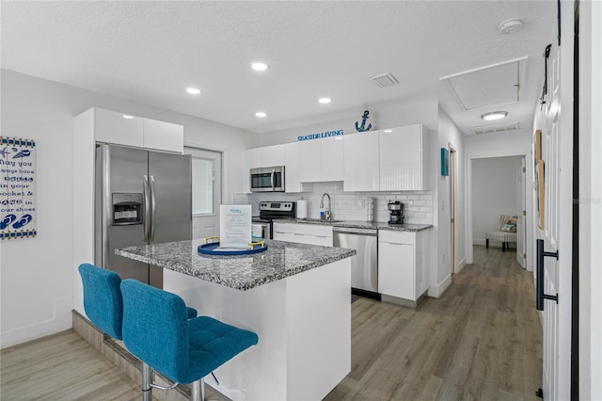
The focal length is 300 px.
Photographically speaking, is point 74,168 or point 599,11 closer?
point 599,11

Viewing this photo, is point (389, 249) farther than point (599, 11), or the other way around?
point (389, 249)

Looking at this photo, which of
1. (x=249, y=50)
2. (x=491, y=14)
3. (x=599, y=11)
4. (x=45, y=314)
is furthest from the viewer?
(x=45, y=314)

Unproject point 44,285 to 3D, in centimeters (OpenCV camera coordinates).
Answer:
(-256, 85, 299)

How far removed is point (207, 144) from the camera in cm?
472

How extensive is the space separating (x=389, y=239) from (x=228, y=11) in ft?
9.29

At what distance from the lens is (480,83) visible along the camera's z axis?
314cm

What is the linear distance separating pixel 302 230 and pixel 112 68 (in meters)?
2.95

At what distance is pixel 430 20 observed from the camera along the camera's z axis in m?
2.05

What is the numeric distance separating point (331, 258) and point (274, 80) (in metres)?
2.18

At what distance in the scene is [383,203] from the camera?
4.30 meters

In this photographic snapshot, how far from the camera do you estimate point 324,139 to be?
4492 mm

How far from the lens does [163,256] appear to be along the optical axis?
1771 millimetres

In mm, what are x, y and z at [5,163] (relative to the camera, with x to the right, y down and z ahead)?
(-2703, -339, 2740)

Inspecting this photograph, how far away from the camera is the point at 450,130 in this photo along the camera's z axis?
15.0ft

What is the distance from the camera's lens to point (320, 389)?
1750 mm

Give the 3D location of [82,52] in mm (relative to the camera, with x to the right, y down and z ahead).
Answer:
(-1817, -1231, 2492)

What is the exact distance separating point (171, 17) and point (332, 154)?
2.79 m

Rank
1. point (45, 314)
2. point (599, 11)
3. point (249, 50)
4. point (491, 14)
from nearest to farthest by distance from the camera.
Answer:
point (599, 11), point (491, 14), point (249, 50), point (45, 314)

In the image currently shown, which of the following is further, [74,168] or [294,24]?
[74,168]

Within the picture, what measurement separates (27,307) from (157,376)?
1.92m

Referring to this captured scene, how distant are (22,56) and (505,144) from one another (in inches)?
267

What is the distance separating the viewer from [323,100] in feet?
12.5
